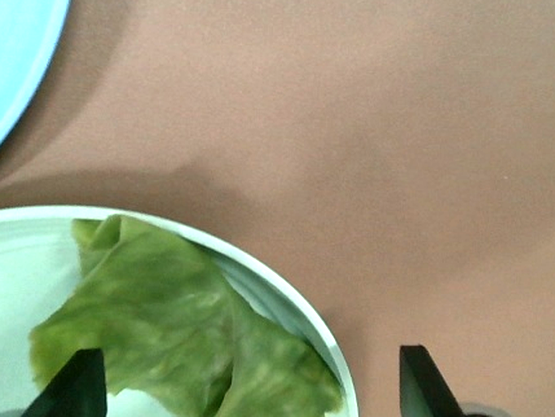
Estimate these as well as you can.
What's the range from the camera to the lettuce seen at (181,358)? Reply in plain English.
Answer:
By my estimate, the lettuce seen at (181,358) is 6.0 inches from the camera.
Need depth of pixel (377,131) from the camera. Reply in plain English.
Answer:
Pixel (377,131) sits 6.9 inches from the camera.
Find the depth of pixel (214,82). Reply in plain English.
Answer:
Relative to the camera, pixel (214,82) sits at a depth of 6.2 inches.
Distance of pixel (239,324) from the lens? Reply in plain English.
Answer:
The range from the camera to pixel (239,324) is 6.2 inches.
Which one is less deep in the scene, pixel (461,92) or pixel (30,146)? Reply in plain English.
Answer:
Looking at pixel (461,92) and pixel (30,146), the camera sits closer to pixel (30,146).
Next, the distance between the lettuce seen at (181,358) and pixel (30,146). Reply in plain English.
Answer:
The distance separating the lettuce seen at (181,358) and pixel (30,146) is roughly 3.1 inches.
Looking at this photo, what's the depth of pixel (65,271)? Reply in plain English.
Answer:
In this image, the depth of pixel (65,271) is roughly 6.4 inches.
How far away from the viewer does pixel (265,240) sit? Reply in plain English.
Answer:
The scene depth at pixel (265,240) is 7.1 inches.
